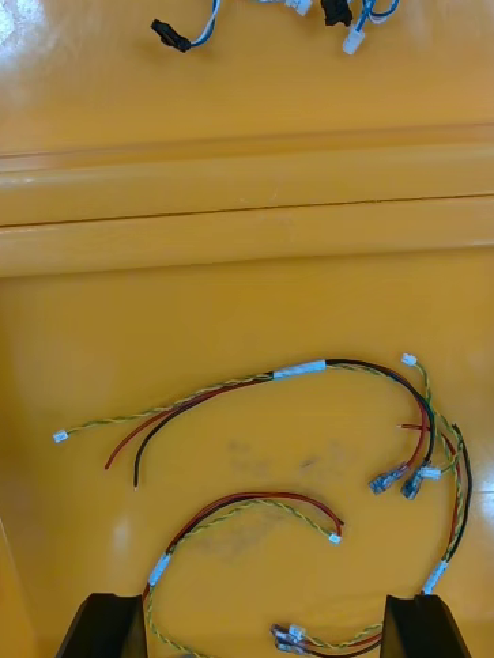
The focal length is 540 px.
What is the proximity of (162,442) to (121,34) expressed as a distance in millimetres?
173

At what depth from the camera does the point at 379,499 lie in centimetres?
26.5

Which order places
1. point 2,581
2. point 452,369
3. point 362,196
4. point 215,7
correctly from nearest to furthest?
point 362,196
point 215,7
point 452,369
point 2,581

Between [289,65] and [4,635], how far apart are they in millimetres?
307

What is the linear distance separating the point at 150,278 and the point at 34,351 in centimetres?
6.5

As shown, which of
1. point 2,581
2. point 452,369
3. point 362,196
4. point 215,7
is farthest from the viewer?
point 2,581

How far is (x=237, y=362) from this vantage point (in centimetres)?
24.3

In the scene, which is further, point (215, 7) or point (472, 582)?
point (472, 582)

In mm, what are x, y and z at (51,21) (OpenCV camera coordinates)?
(-72, -113, 202)

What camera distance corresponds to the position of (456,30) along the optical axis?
7.80 inches

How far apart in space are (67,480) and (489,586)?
0.23 meters

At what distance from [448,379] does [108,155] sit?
175mm

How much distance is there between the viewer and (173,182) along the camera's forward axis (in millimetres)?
158

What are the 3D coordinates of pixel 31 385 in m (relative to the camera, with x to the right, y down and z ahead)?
(-0.099, 0.026, 0.251)

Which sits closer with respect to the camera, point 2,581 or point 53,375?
point 53,375

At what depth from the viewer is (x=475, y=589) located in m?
0.28

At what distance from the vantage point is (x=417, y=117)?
0.683 ft

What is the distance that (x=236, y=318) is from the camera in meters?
0.24

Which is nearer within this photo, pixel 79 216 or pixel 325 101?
pixel 79 216

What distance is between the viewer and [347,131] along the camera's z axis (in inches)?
8.28

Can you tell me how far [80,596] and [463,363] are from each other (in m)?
0.24

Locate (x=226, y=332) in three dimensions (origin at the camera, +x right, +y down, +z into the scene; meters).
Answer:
(-0.009, 0.002, 0.239)

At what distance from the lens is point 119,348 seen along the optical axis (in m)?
0.24
